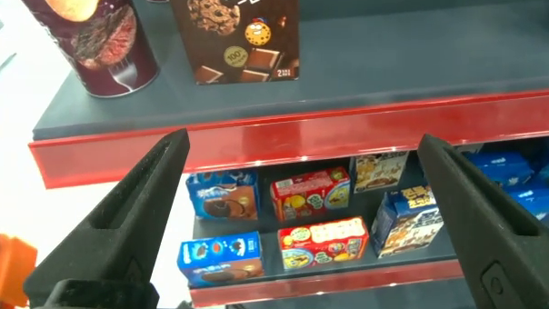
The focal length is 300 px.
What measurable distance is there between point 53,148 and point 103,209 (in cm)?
18.0

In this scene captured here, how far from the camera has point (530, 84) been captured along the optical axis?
246mm

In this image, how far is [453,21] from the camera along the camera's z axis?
313 mm

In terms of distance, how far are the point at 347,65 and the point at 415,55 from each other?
0.220 ft

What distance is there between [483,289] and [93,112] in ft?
0.873

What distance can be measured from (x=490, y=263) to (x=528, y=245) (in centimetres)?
1.1

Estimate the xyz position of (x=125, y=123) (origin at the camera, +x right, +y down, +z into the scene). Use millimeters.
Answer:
(-115, -24, 230)

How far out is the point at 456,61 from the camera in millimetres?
265

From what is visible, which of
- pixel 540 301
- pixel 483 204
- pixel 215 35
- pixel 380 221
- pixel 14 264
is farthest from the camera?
pixel 380 221

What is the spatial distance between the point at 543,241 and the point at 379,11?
1.041 feet

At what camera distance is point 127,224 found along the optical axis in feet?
0.263

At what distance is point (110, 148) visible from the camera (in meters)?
0.226

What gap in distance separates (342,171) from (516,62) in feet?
1.119

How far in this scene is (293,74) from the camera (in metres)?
0.249

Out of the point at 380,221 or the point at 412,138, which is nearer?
the point at 412,138

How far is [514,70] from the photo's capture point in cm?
25.5

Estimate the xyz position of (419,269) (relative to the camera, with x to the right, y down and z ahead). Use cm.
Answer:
(27.2, 21.6, 54.5)

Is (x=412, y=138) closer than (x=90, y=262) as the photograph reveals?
No

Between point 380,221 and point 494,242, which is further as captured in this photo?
point 380,221

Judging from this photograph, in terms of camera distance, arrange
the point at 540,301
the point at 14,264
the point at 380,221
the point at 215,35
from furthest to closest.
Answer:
1. the point at 380,221
2. the point at 14,264
3. the point at 215,35
4. the point at 540,301

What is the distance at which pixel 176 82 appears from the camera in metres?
0.259

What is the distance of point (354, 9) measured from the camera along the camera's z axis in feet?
1.094

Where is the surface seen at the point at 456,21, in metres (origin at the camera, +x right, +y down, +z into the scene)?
(0.195, -0.143, 0.313)
